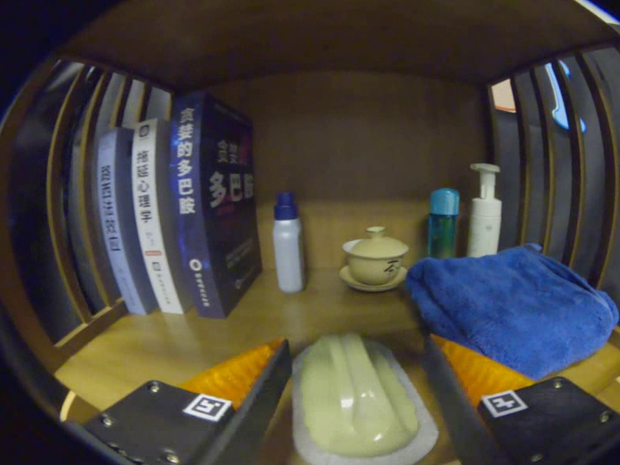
Is the spot at (460, 156) more in the foreground than the spot at (515, 215)? Return JSON. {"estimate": false}
What's the straight distance from the spot at (345, 385) over to the spot at (176, 299), in cm? Return JSON. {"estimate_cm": 23.5}
Camera distance of the spot at (536, 165), in cm? Return JSON. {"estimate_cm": 23.7}
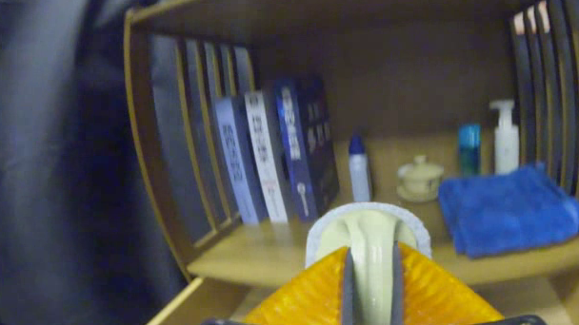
Is the spot at (380, 166) more in the foreground than the spot at (153, 309)? Return JSON. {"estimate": true}
What's the straight distance from the spot at (183, 295) over to the spot at (173, 78), in cm? Return JSON. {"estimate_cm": 57.9}
Camera distance of the spot at (173, 78), in cm? Return JSON. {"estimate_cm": 72.7}
